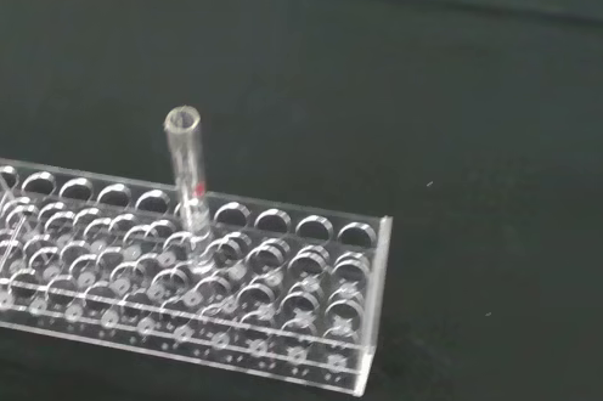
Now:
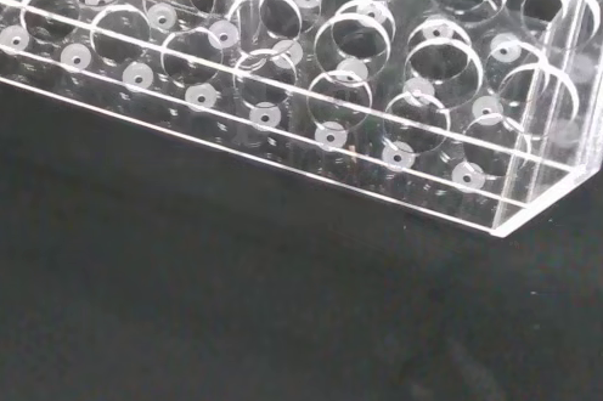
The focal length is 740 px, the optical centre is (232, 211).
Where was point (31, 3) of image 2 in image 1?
[87, 294]
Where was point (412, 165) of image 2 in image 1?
[306, 359]
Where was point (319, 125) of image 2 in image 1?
[251, 342]
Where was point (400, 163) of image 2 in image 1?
[299, 359]
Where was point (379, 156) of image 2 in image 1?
[287, 356]
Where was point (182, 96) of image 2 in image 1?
[172, 334]
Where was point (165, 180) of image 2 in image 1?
[166, 383]
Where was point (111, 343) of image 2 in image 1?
out of view
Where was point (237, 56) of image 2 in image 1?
[201, 309]
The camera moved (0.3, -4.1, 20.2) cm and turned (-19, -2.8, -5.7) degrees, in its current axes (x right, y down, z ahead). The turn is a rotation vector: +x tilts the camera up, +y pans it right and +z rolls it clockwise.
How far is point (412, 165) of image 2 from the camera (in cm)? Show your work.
Same point in image 1: (306, 359)
Lens distortion: small
Corrected for the turn = (306, 359) rotated by (19, 2.8, 5.7) degrees = (339, 120)
Shift in x = 339 - 412 = -73 px
Pixels from centre = 339 - 232 = 107 px
Depth = (focal length · move right - pixels from centre · move ahead) / shift = (740 · 0.3 - 107 · 20.2) / (-73) = (222 - 2161.4) / (-73) = -1939.4 / (-73) = 26.6 cm
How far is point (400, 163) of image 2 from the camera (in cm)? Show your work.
Same point in image 1: (299, 359)
Lens distortion: small
Corrected for the turn = (299, 359) rotated by (19, 2.8, 5.7) degrees = (332, 119)
Shift in x = 332 - 400 = -68 px
Pixels from centre = 332 - 232 = 100 px
Depth = (focal length · move right - pixels from centre · move ahead) / shift = (740 · 0.3 - 100 · 20.2) / (-68) = (222 - 2020) / (-68) = -1798 / (-68) = 26.4 cm
